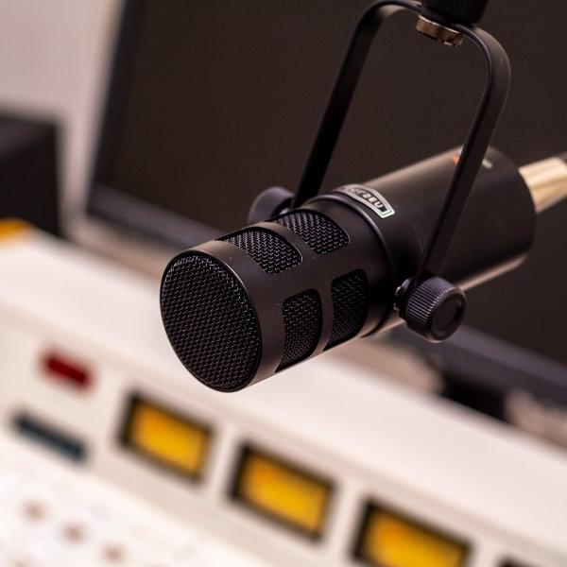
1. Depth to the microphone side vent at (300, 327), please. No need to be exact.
approx. 583 mm
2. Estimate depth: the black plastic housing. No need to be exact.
approx. 615 mm
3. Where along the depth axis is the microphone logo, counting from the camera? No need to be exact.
approx. 633 mm
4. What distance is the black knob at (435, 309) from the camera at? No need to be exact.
approx. 599 mm
